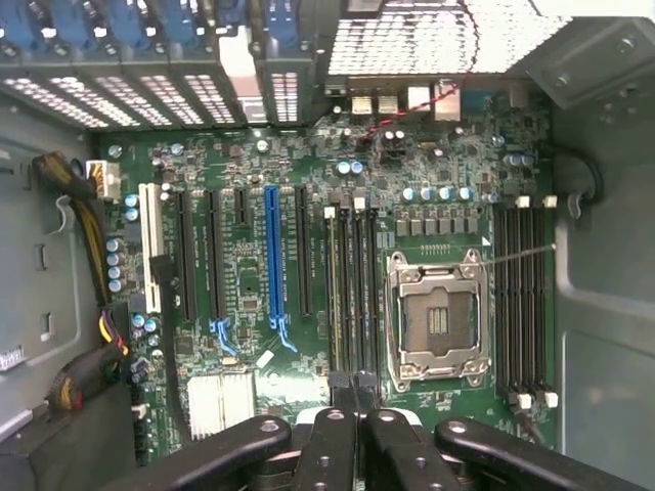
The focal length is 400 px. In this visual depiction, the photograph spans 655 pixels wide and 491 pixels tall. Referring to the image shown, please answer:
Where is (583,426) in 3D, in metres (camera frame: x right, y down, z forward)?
(0.181, 0.124, 0.280)

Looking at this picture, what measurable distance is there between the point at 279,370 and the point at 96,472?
0.122 metres

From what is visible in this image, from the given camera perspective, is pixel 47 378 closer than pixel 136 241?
Yes

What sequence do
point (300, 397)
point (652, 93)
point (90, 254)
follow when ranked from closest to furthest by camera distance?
point (652, 93)
point (90, 254)
point (300, 397)

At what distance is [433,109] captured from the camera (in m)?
0.261

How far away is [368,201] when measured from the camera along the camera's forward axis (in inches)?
11.31

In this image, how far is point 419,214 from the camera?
0.291 meters

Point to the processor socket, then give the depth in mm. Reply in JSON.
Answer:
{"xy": [437, 322], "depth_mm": 294}

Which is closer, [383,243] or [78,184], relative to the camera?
[78,184]

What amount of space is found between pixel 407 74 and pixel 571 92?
0.309ft

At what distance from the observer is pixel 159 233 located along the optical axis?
271 millimetres

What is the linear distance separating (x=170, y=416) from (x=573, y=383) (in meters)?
0.291

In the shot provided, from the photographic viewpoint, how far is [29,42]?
16.0cm

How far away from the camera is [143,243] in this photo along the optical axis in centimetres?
26.4

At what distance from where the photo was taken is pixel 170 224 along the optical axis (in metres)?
0.280

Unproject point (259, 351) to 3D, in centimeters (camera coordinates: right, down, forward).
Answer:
(-4.8, 7.2, 28.7)

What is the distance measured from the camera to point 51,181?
0.690 ft

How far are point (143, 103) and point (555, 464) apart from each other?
241mm
